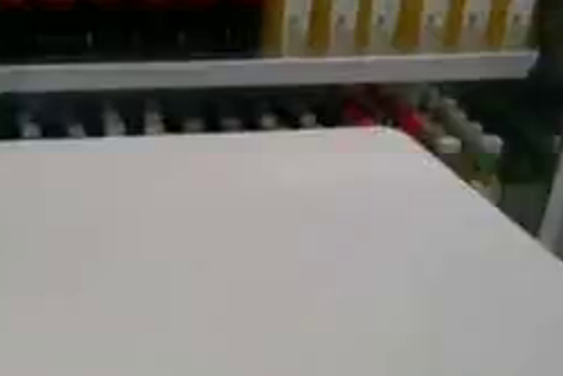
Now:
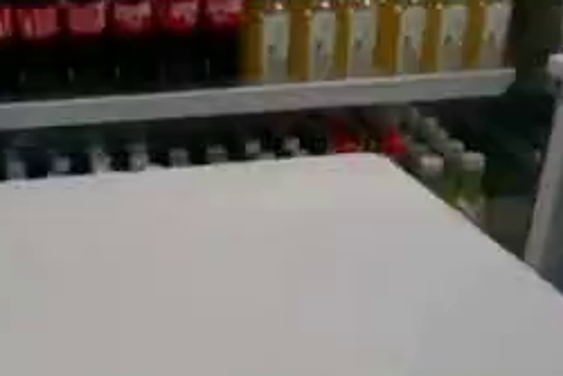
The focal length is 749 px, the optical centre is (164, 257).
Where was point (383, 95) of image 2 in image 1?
[403, 73]
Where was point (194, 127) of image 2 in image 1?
[210, 97]
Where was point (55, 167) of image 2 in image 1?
[69, 131]
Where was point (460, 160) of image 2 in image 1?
[477, 143]
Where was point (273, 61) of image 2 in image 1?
[294, 34]
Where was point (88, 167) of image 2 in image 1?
[103, 133]
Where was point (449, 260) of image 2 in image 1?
[463, 236]
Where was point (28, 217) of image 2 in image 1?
[42, 176]
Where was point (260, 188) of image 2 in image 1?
[276, 162]
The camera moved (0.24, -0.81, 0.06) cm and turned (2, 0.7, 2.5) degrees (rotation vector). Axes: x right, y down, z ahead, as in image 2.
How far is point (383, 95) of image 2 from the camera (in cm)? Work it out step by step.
Same point in image 1: (403, 73)
Lens distortion: small
Without the rotation = (403, 73) rotated by (-2, -0.7, -2.5) degrees = (383, 91)
Disparity in y = 91 - 95 = -4 px, too small to triangulate
Depth ≈ 121.6 cm
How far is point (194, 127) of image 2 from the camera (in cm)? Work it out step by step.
Same point in image 1: (210, 97)
Lens distortion: small
Without the rotation = (210, 97) rotated by (-2, -0.7, -2.5) degrees = (194, 123)
Disparity in y = 123 - 127 = -4 px, too small to triangulate
Depth ≈ 141.7 cm
